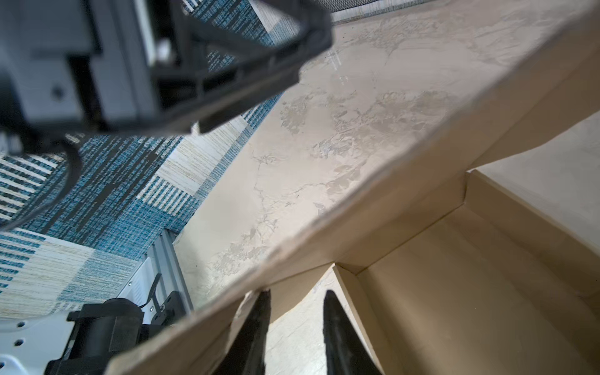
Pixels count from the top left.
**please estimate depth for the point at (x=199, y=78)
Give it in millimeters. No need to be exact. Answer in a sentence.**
The point at (x=199, y=78) appears at a camera distance of 69 millimeters.

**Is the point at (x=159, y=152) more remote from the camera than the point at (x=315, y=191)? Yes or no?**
yes

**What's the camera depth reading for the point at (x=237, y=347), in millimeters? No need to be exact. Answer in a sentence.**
The point at (x=237, y=347) has a depth from the camera of 64 millimeters.

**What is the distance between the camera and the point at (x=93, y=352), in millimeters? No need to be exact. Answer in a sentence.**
The camera's distance to the point at (x=93, y=352) comes out to 233 millimeters.

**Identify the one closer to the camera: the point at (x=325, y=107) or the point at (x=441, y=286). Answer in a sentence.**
Of the point at (x=325, y=107) and the point at (x=441, y=286), the shallower in depth is the point at (x=441, y=286).

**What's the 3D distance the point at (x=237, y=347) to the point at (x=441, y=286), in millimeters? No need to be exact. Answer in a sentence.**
The point at (x=441, y=286) lies at a distance from the point at (x=237, y=347) of about 212 millimeters.

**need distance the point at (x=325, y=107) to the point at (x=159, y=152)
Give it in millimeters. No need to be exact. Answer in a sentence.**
The straight-line distance between the point at (x=325, y=107) and the point at (x=159, y=152) is 411 millimeters.

